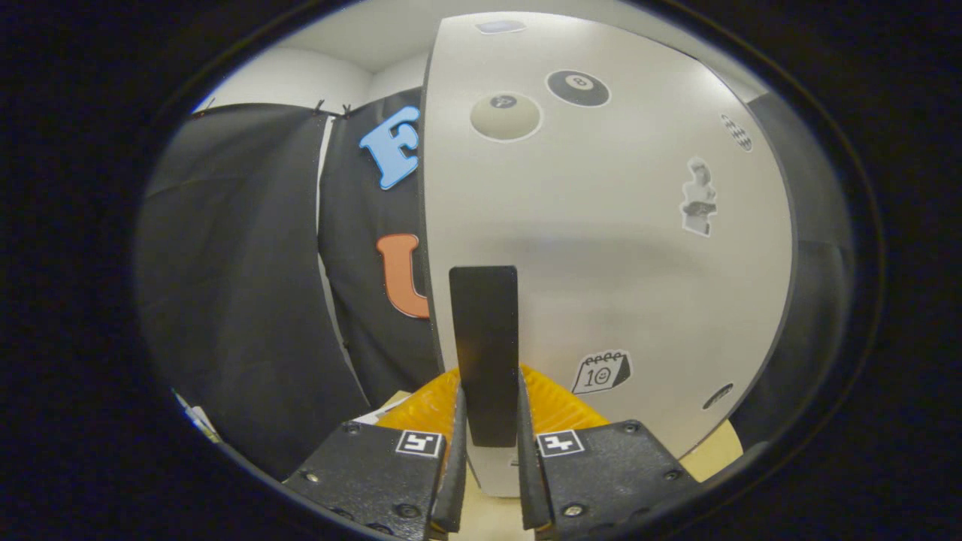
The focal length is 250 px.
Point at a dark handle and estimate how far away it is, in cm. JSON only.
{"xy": [485, 339], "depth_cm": 11.3}
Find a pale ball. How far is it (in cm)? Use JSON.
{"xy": [505, 116], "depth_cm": 12.5}
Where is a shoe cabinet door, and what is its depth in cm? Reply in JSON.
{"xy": [600, 248], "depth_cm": 13.4}
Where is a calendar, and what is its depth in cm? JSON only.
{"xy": [600, 370], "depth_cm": 15.0}
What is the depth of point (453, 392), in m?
0.110
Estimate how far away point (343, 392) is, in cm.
78.1
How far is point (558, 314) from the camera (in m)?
0.145
